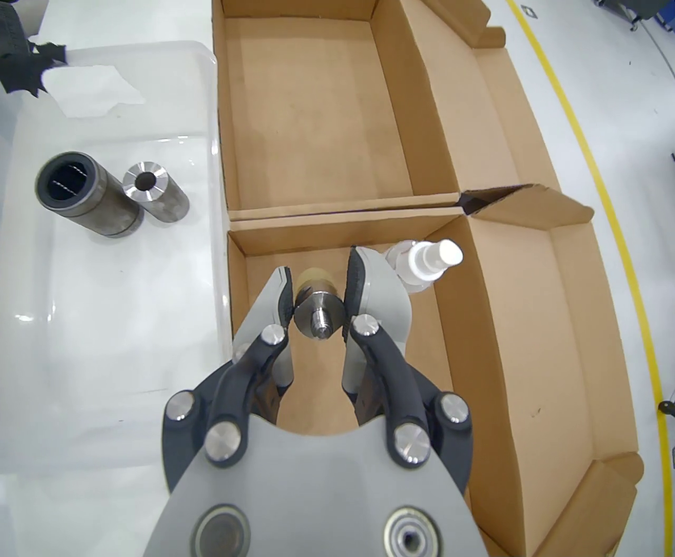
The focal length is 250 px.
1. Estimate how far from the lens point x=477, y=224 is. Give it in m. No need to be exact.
around 0.23 m
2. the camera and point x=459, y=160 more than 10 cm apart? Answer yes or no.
yes
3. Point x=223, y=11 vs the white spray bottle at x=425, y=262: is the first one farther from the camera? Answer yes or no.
yes
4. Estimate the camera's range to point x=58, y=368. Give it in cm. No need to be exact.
around 22 cm
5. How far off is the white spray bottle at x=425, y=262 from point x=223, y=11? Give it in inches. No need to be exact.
around 16 in
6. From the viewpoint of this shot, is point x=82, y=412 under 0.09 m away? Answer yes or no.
no
